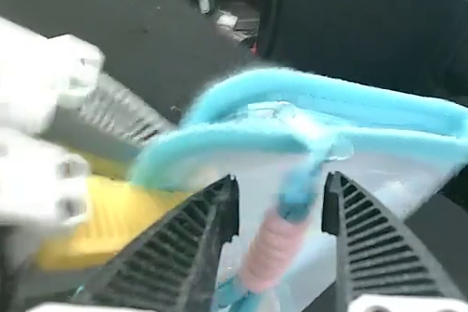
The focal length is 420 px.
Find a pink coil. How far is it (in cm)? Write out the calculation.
Location: (279, 240)
Edges: (252, 241), (291, 261)
Size in the image = sqrt((291 - 252)^2 + (261 - 241)^2) = 44 px
True size ≈ 1.5 cm
Depth = focal length * true size / size in the image = 420 * 1.5 / 44 = 14.3 cm
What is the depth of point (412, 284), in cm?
8.8
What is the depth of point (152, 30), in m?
0.580
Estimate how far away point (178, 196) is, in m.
0.148
